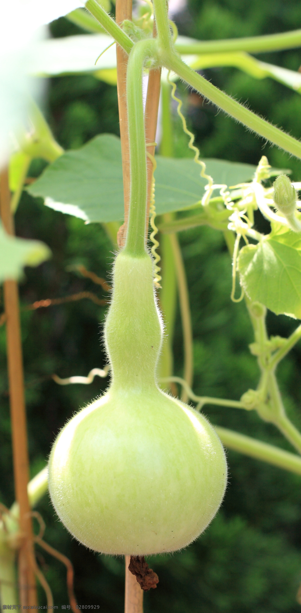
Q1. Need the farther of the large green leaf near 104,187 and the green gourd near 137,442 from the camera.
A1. The large green leaf.

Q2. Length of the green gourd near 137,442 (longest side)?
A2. 12.9 centimeters.

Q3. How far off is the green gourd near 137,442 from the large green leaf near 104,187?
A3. 24.1 centimeters.

